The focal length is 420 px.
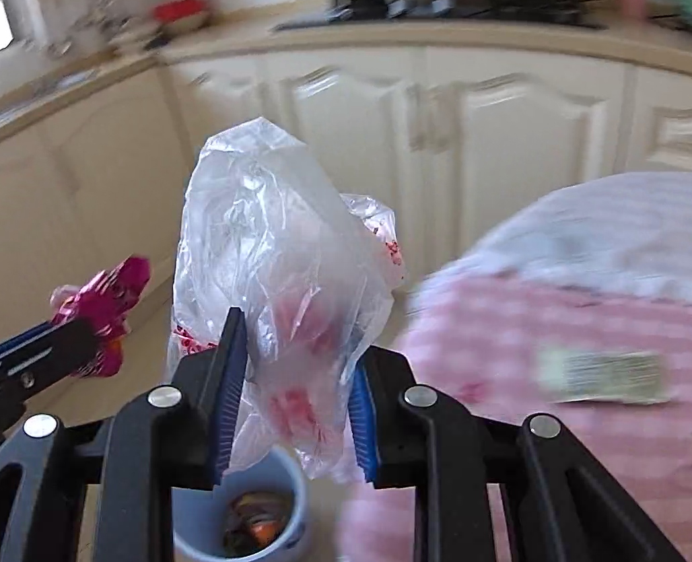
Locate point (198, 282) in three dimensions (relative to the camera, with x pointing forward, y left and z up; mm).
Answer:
(121, 44, -1)

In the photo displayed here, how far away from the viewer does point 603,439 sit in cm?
18.0

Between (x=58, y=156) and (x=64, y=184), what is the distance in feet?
0.267

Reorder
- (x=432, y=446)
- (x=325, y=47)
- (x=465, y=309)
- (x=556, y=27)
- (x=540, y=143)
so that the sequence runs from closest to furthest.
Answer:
(x=432, y=446) < (x=465, y=309) < (x=556, y=27) < (x=540, y=143) < (x=325, y=47)

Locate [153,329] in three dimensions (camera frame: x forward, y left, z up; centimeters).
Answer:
(129.7, 64.2, -18.1)

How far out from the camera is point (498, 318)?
25.7cm

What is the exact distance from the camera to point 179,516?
24.22 inches

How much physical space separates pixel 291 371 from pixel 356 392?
2.4cm

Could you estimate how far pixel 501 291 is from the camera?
27.3 centimetres

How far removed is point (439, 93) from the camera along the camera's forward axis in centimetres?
75.1

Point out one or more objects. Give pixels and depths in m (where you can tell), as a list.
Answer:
- pink checked cloth (616,451)
- crumpled clear plastic bag (284,265)
- pale blue trash bin (247,517): 0.729 m

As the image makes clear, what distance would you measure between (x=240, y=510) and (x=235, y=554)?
107 millimetres

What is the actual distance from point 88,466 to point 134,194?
1.272 m

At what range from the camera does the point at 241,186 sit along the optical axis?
107mm

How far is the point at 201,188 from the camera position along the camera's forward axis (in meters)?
0.115

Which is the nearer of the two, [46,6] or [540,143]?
[540,143]

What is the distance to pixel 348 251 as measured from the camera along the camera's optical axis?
0.100m

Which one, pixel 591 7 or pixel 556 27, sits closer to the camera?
pixel 556 27
